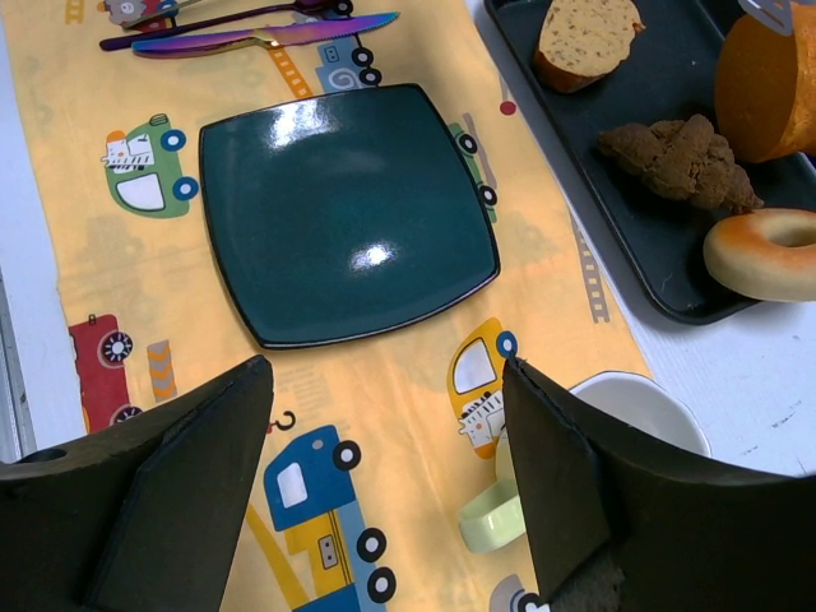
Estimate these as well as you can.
the toast slice at pixel 588,35 horizontal offset from tool tip (millimeters): right: 155
forward distance from fingertips along the approach axis to the toast slice at pixel 588,35 (millimeters): 363
